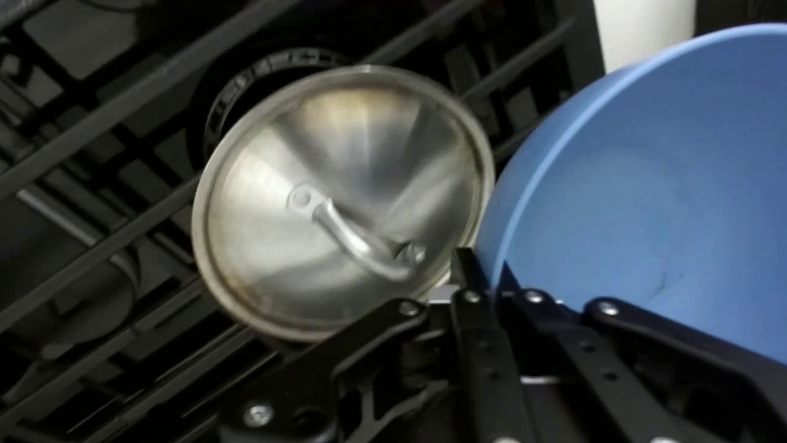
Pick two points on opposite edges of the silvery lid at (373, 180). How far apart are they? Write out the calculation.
Real size ≈ 18.3 cm
Edge pixels: (197, 263), (482, 130)
Size in pixels = √((482 - 197)² + (263 - 130)²) = 315 px
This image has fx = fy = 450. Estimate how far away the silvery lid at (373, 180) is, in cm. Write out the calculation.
Depth = focal length × real size / size in pixels = 450 × 18.3 / 315 = 26.1 cm
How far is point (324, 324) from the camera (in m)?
0.300
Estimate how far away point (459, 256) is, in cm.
16.1
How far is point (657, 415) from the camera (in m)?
0.075
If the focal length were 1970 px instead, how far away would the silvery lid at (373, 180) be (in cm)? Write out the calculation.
Depth = focal length × real size / size in pixels = 1970 × 18.3 / 315 = 114.4 cm
